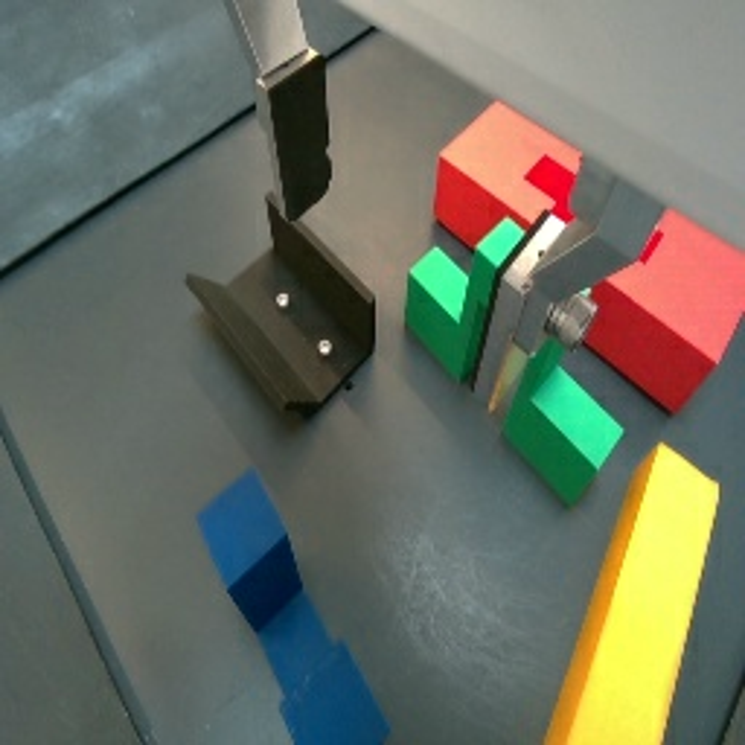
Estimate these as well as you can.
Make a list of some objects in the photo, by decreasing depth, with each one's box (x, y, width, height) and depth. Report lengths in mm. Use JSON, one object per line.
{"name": "red block", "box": [434, 102, 145, 145], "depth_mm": 370}
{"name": "black metal bracket", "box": [186, 195, 189, 218], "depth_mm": 362}
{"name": "green block", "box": [405, 218, 119, 163], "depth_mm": 318}
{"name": "red block", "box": [588, 210, 157, 203], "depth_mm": 302}
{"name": "green block", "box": [503, 340, 120, 166], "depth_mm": 282}
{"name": "blue block", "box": [259, 591, 73, 105], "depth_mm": 236}
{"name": "yellow block", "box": [544, 445, 175, 300], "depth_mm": 226}
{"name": "blue block", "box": [198, 469, 105, 163], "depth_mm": 192}
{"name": "blue block", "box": [282, 643, 108, 102], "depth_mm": 167}

